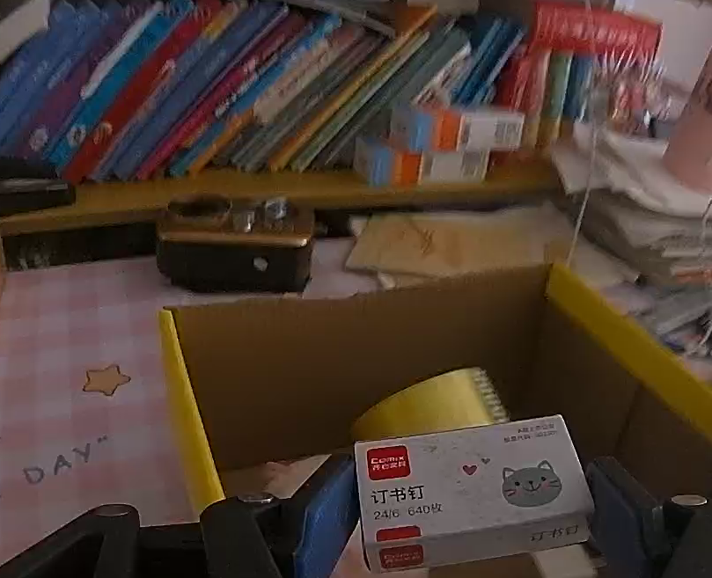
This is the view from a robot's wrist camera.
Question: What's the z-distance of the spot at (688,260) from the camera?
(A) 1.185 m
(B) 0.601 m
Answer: B

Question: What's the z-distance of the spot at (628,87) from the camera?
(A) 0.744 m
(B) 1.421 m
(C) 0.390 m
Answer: A

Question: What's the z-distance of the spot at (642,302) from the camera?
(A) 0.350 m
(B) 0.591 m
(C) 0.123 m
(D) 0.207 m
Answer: B

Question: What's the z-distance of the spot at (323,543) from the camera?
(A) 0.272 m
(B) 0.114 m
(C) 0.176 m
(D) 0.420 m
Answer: B

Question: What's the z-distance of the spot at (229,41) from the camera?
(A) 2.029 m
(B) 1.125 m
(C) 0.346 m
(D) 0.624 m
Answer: D

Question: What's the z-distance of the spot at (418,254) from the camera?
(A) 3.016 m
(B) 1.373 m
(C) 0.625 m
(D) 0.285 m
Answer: C

